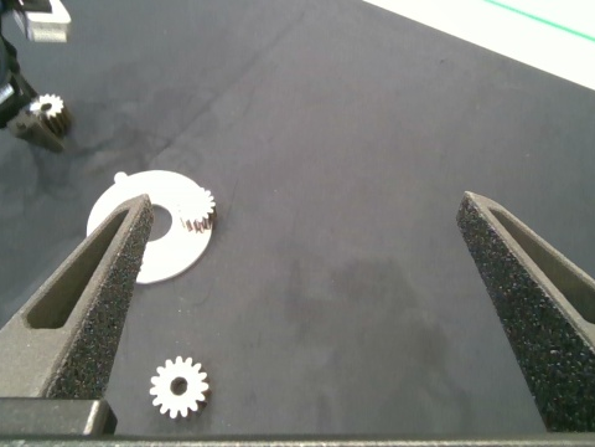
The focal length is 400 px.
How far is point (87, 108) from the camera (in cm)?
53.7
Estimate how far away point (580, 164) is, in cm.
51.2
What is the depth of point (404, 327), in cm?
40.9
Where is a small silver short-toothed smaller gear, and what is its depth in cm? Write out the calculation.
Pixel: (179, 390)
Edge pixels: (151, 387), (207, 387)
Apparent size = 207 − 151 = 56 px
True size ≈ 5.0 cm
Distance from the camera = focal length × true size ÷ apparent size = 400 × 5.0 ÷ 56 = 35.7 cm
